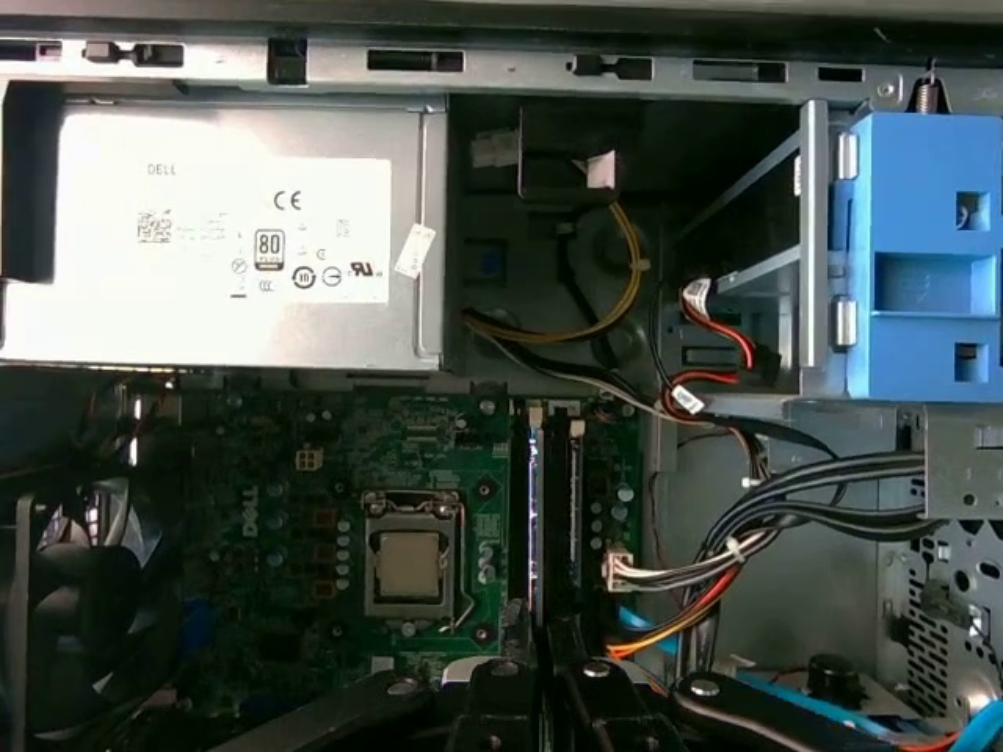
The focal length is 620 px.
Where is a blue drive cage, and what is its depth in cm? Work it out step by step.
Location: (917, 220)
Edge pixels: (916, 115), (916, 400)
Span in pixels = 400 - 115 = 285 px
Actual span ≈ 8.0 cm
Distance from the camera = focal length · actual span / span in pixels = 620 · 8.0 / 285 = 17.4 cm
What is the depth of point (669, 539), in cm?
33.6
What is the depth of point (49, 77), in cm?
17.2
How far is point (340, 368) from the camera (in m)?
0.183
